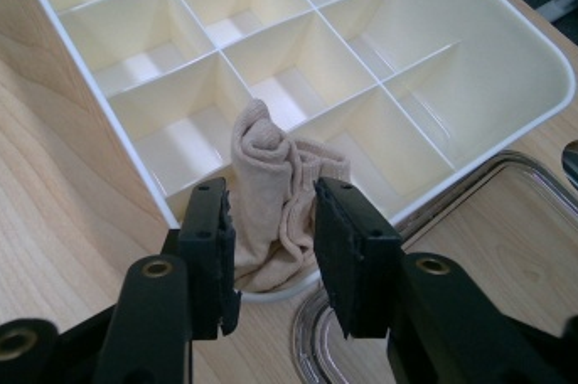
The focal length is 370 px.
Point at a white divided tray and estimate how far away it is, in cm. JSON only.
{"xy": [442, 80], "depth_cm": 22.1}
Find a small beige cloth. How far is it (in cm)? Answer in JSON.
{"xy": [278, 162], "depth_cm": 13.8}
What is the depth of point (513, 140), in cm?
14.8
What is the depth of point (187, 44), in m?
0.220
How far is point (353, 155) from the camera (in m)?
0.224
